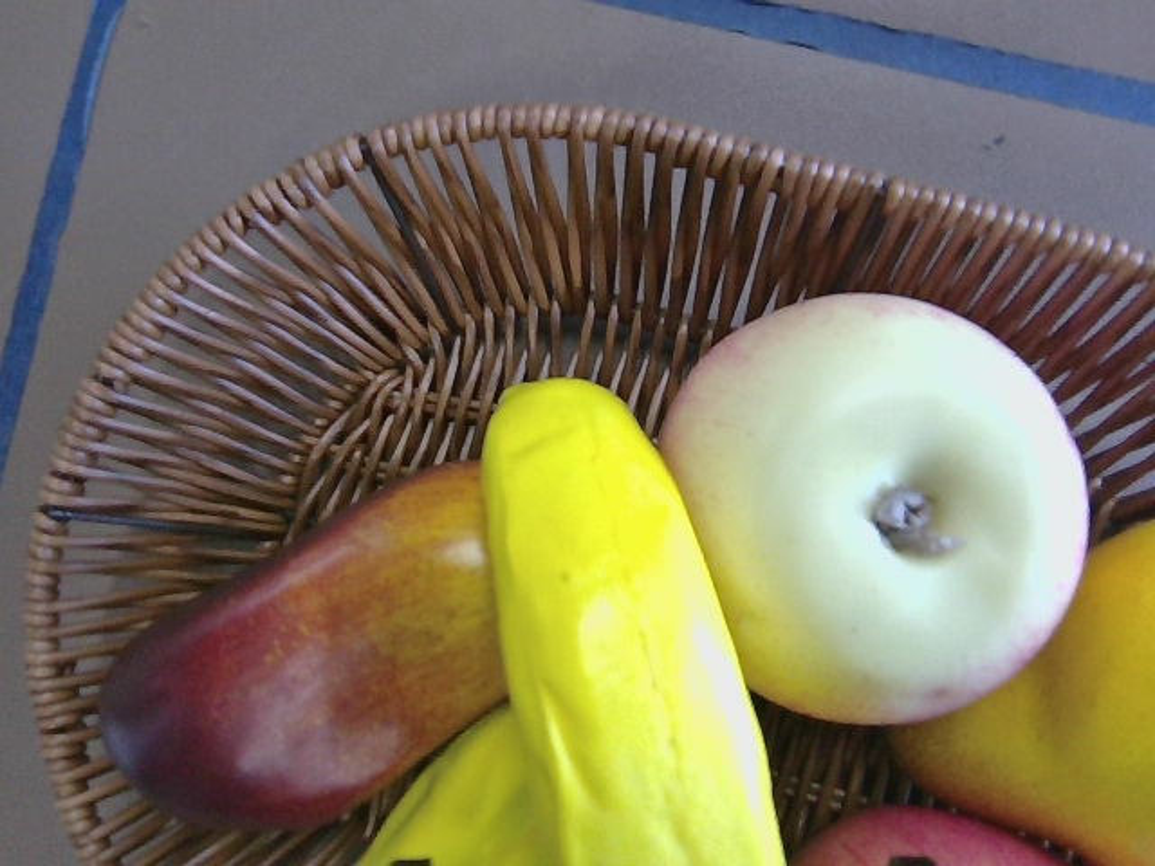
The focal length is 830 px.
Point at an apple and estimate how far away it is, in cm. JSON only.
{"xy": [876, 468], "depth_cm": 13.4}
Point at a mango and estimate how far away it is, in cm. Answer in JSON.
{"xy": [298, 686], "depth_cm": 16.4}
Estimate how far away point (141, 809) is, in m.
0.198
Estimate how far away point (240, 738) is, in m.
0.165
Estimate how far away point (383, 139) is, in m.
0.177
